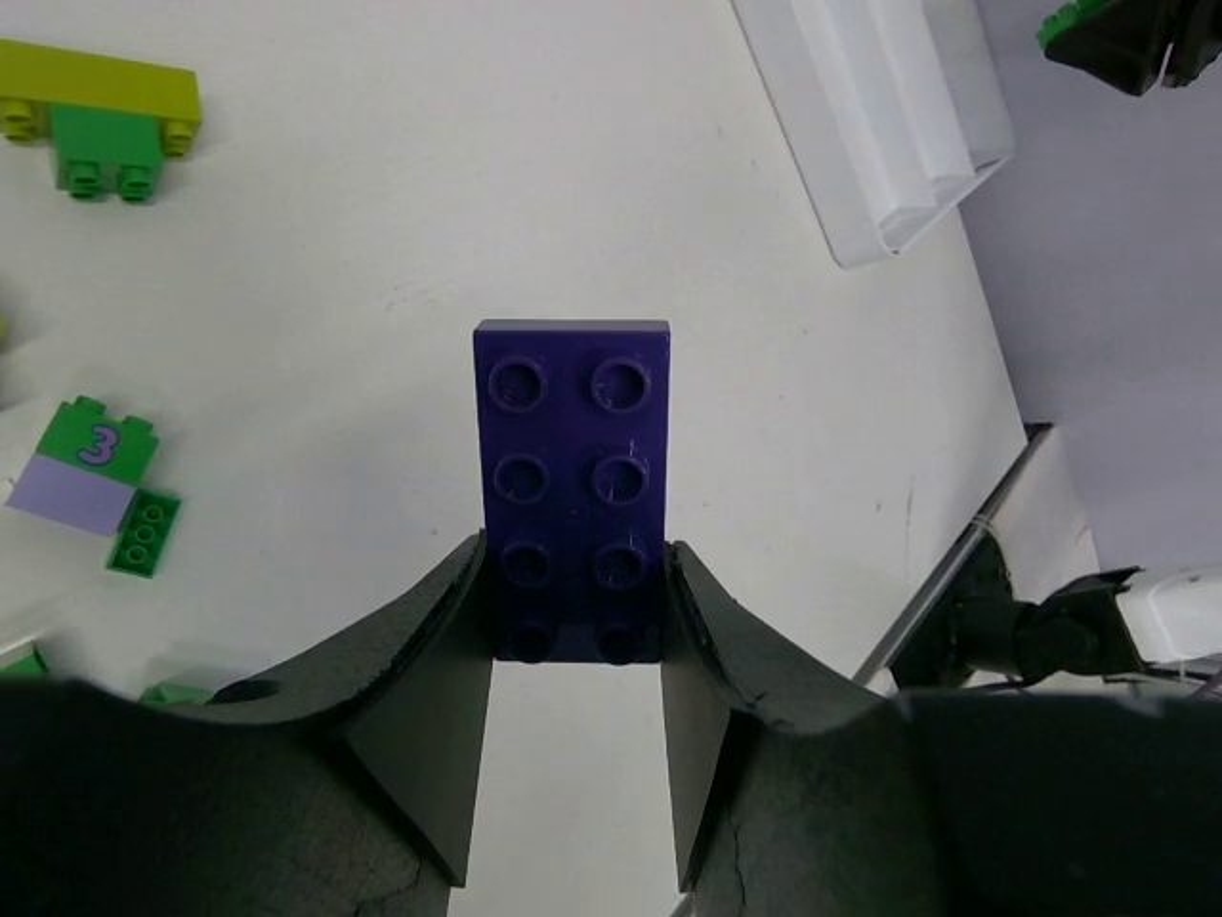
Query: If the purple brick at (x=569, y=392) were mistakenly moved to exactly where the small green brick at (x=142, y=539) is, would it shift to the left or right?
Result: left
Query: Seen from the camera, does reaching the small green brick at (x=142, y=539) from its right put the hand between the purple brick at (x=569, y=392) and the small green brick at (x=142, y=539)?
Result: yes
